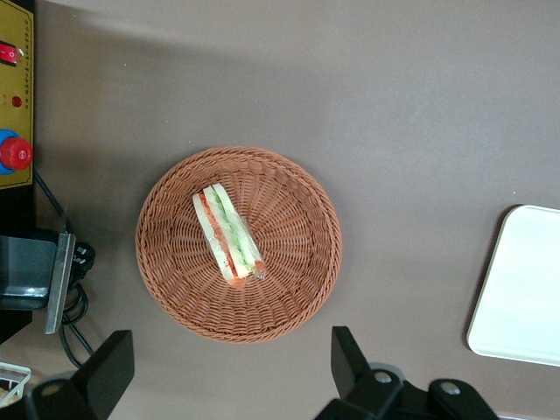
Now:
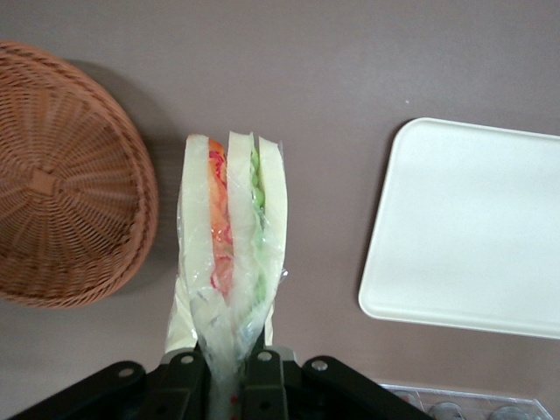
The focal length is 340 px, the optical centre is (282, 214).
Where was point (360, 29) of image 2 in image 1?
[486, 143]
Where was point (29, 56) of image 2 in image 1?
[271, 159]
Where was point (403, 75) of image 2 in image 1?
[513, 174]
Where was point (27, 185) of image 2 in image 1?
hidden
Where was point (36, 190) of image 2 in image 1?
hidden
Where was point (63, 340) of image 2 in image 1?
[220, 370]
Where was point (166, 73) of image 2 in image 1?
[344, 166]
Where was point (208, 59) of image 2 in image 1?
[376, 158]
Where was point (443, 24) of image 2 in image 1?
[543, 141]
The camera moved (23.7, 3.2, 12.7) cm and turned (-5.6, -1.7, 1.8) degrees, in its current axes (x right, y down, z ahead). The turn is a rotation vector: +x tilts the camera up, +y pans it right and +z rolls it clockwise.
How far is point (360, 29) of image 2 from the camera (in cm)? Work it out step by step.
Same point in image 1: (486, 143)
Lens distortion: small
Without the rotation = (486, 143) rotated by (5.6, 1.7, -1.8) degrees = (503, 99)
Parallax in x = 503 − 360 = 143 px
Pixels from centre = 503 − 282 = 221 px
Depth = (focal length × move right − pixels from centre × move ahead) ÷ parallax = (340 × 23.7 − 221 × 12.7) ÷ 143 = (8058 − 2806.7) ÷ 143 = 5251.3 ÷ 143 = 36.7 cm
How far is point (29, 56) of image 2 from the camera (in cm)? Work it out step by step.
Same point in image 1: (271, 159)
Lens distortion: small
Without the rotation = (271, 159) rotated by (5.6, 1.7, -1.8) degrees = (279, 125)
Parallax in x = 279 − 29 = 250 px
Pixels from centre = 279 − 282 = -3 px
Depth = (focal length × move right − pixels from centre × move ahead) ÷ parallax = (340 × 23.7 − (-3) × 12.7) ÷ 250 = (8058 − (-38.1)) ÷ 250 = 8096.1 ÷ 250 = 32.4 cm
